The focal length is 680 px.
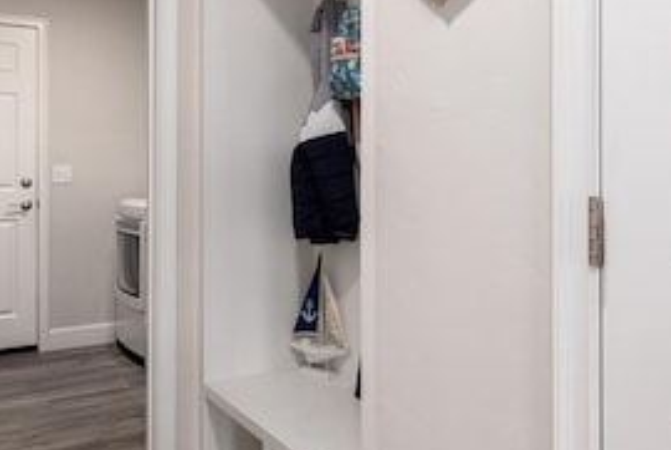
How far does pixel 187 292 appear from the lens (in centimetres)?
216

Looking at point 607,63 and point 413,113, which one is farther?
point 413,113

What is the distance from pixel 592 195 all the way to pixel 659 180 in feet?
0.29

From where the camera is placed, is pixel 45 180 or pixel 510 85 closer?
pixel 510 85

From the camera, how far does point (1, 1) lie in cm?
397

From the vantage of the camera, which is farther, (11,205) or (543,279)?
(11,205)

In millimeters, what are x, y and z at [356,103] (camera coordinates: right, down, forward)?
(59, -362, 1997)

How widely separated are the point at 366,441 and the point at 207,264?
3.19ft

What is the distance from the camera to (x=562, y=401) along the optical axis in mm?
932

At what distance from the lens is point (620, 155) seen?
0.87m

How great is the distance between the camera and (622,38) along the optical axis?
33.7 inches

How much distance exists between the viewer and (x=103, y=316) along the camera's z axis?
4.40 metres

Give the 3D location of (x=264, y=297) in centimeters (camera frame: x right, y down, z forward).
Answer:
(-24, 24, 225)

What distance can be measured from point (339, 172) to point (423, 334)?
33.3 inches

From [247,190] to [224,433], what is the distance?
81 centimetres

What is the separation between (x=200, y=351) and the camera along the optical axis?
2179 millimetres

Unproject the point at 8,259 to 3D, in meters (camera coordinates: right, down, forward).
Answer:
(-2.02, 0.21, 4.10)

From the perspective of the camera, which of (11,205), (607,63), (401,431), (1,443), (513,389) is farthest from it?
(11,205)

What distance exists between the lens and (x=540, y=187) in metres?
0.97

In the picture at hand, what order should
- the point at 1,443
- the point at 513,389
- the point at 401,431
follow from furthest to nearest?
the point at 1,443, the point at 401,431, the point at 513,389

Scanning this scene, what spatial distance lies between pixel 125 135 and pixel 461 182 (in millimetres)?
3778

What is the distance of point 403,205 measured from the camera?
48.8 inches

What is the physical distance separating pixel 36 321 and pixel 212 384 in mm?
2516
